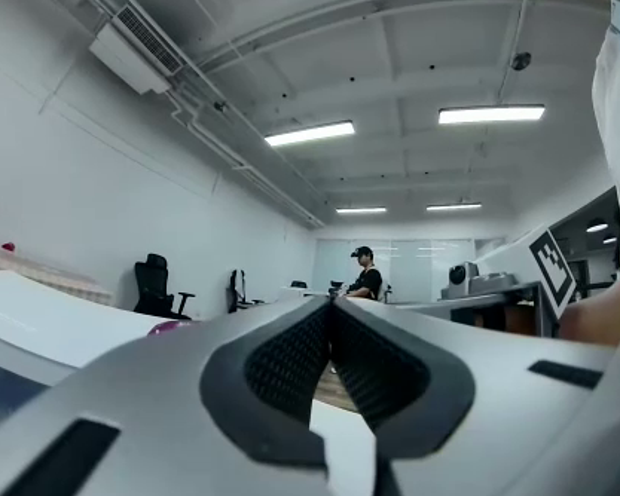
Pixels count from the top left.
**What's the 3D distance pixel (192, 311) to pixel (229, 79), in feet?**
11.3 ft

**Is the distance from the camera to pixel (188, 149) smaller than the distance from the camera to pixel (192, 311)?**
yes

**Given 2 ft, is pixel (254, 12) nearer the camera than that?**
no

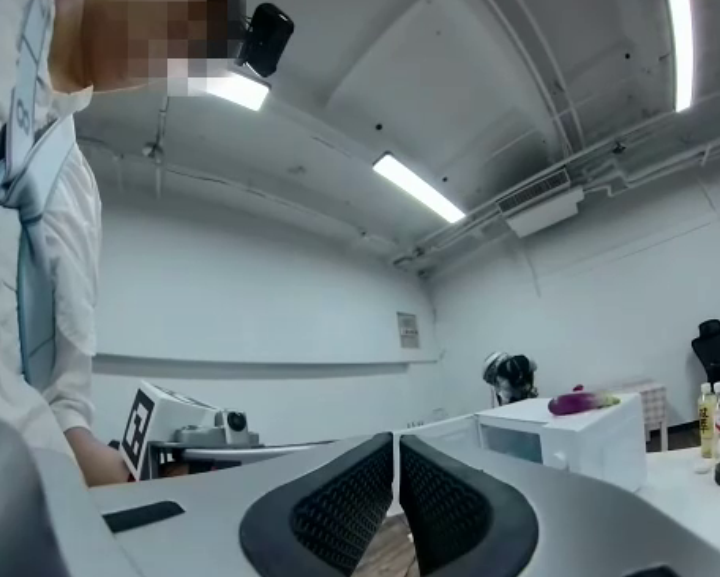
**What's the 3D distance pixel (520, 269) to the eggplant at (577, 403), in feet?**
10.1 ft

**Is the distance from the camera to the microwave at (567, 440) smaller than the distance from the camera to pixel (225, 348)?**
yes

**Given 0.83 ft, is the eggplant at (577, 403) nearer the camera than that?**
no

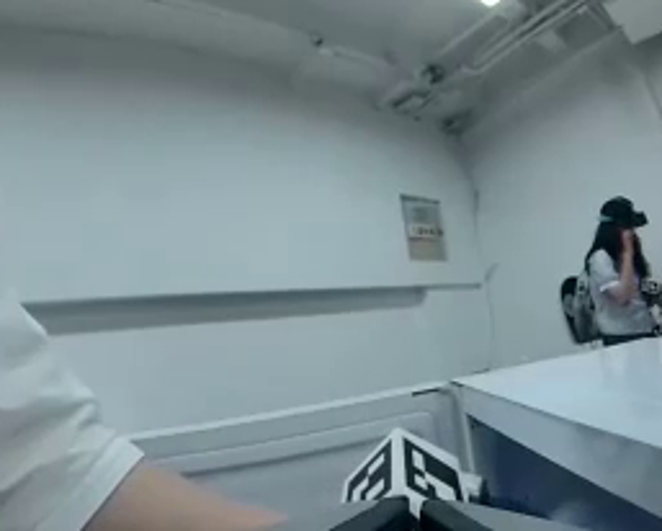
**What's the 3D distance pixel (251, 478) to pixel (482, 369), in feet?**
10.4 ft

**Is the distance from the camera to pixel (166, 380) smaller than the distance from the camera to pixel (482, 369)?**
yes

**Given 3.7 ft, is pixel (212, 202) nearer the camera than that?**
no

